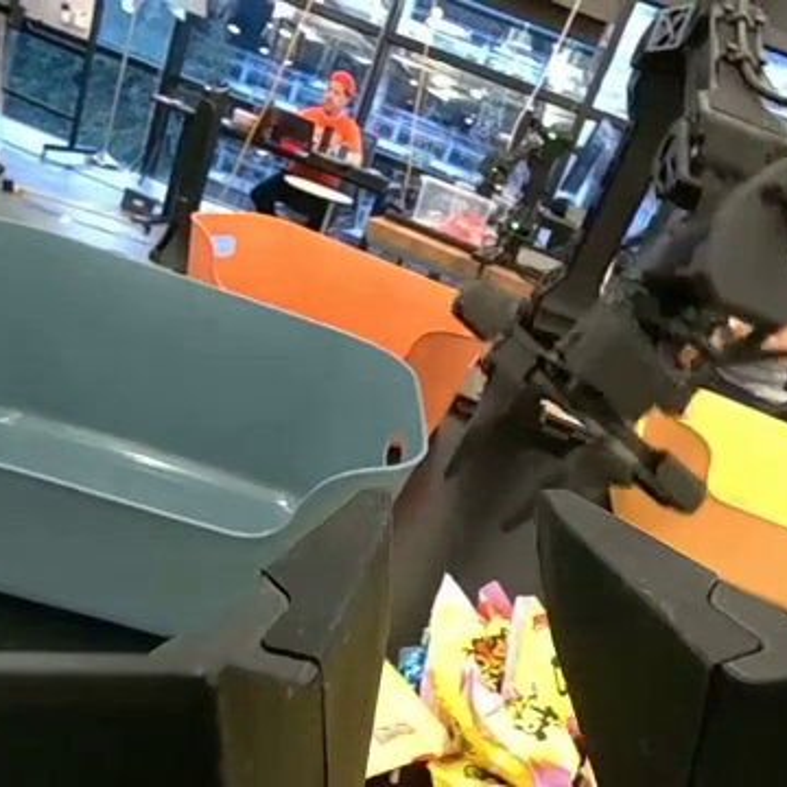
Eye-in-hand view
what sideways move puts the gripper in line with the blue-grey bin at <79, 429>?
Left: 20.7 centimetres

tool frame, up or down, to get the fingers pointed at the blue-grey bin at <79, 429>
Down

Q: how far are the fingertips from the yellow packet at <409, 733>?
22.8 centimetres

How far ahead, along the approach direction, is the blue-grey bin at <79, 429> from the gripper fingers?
30.3 centimetres

